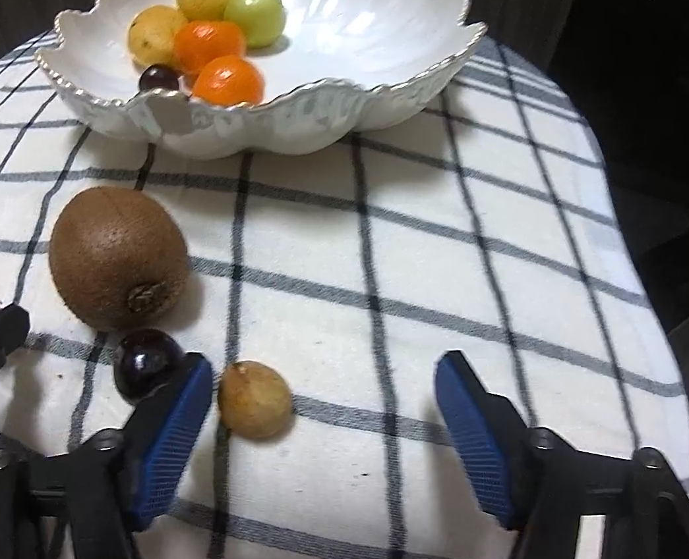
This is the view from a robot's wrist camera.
Seen from the camera, of the point at 380,245 and the point at 120,332 the further one is the point at 380,245.
Seen from the camera, of the point at 227,12 and the point at 602,440 the further one is the point at 227,12.
Seen from the camera, of the point at 228,520 and the point at 397,159 the further one is the point at 397,159.
The vector from the point at 120,332 to the point at 397,159 has a length of 170 millimeters.
From the lens, the point at 142,428 is about 79 millimeters away.
